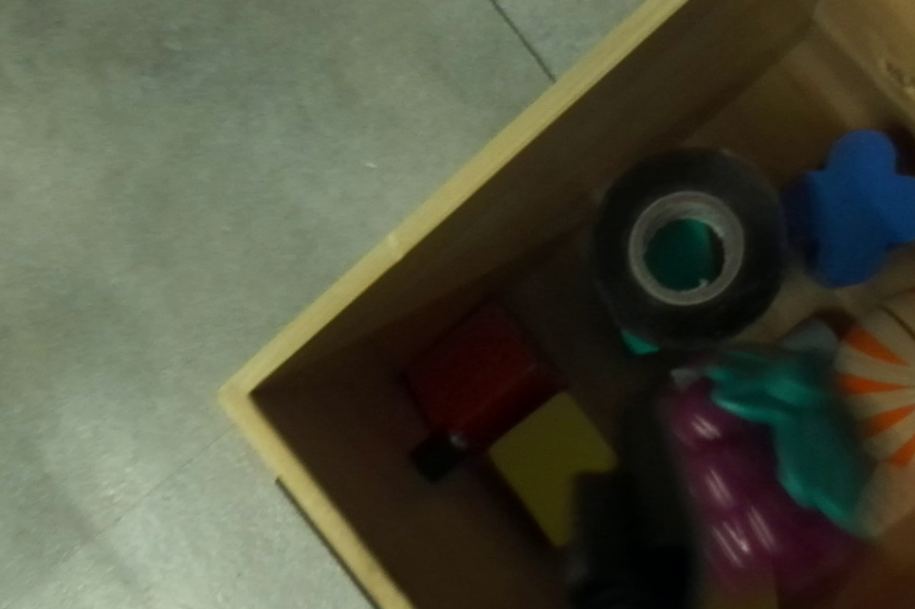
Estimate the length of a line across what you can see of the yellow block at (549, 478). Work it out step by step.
Actual size ≈ 3.4 cm
Edges: (521, 500), (602, 438)
Size in pixels = √((602 - 521)² + (500 - 438)²) = 102 px
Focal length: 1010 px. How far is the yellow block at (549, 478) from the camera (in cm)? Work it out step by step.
Distance from the camera = focal length · actual size / size in pixels = 1010 · 3.4 / 102 = 33.7 cm
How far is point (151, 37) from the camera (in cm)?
38.2
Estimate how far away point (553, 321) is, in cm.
36.1
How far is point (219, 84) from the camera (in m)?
0.379
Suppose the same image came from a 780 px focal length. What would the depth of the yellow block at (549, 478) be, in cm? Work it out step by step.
Distance from the camera = focal length · actual size / size in pixels = 780 · 3.4 / 102 = 26.0 cm
